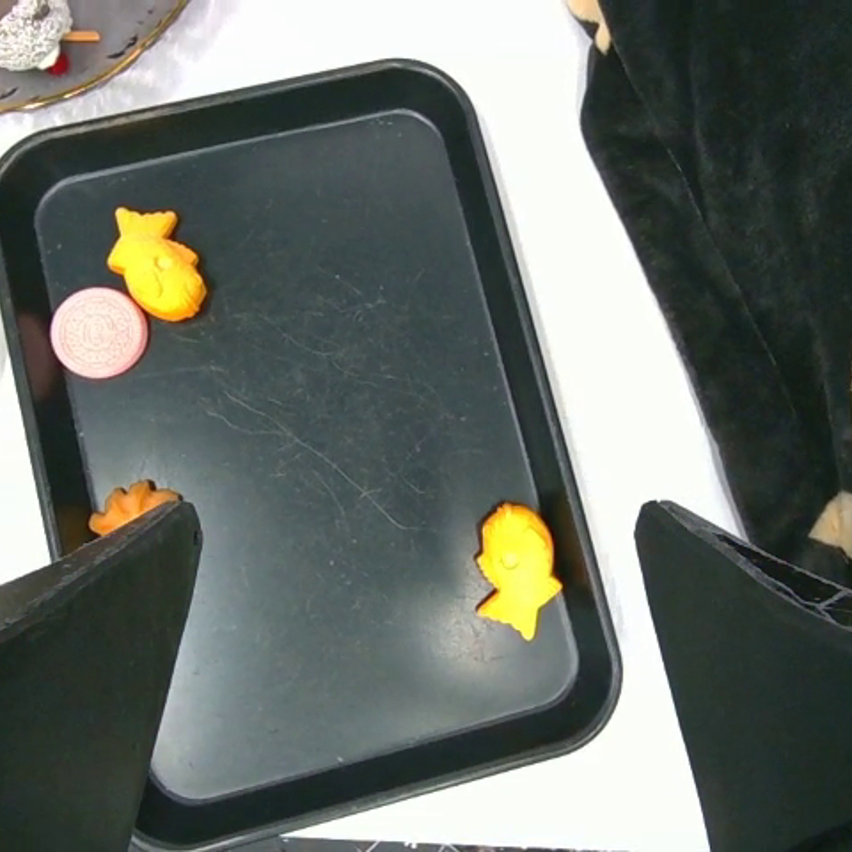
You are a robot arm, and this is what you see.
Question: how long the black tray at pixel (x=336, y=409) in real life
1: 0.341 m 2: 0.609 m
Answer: 1

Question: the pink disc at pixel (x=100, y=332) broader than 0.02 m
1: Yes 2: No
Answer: 1

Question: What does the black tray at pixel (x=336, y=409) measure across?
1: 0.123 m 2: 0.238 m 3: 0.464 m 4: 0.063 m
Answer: 2

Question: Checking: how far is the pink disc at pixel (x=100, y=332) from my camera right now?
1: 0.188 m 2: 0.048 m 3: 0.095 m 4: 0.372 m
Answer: 4

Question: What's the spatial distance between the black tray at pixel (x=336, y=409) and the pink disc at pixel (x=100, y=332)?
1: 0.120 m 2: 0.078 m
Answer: 1

